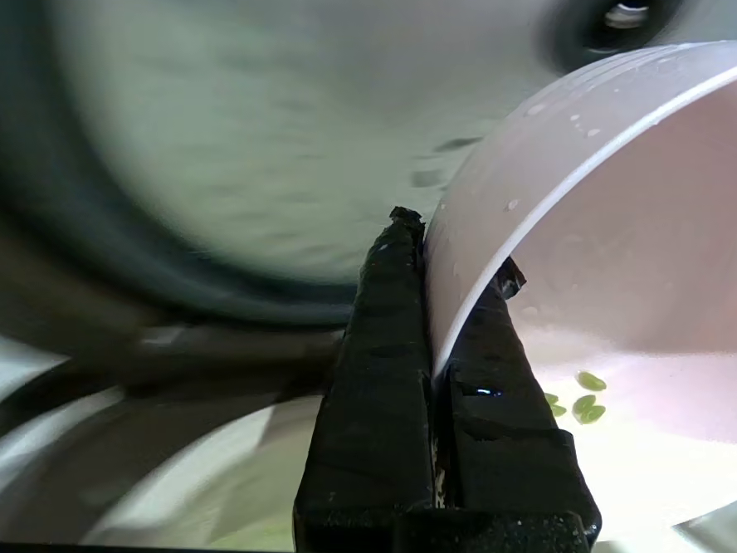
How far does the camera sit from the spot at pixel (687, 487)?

16.0 cm.

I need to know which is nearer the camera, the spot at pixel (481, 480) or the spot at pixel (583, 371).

The spot at pixel (481, 480).

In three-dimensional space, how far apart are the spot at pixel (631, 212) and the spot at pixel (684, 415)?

6.5 cm.

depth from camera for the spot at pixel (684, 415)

16.3 cm.

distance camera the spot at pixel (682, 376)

16.5 cm.

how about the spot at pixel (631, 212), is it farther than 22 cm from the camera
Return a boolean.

False

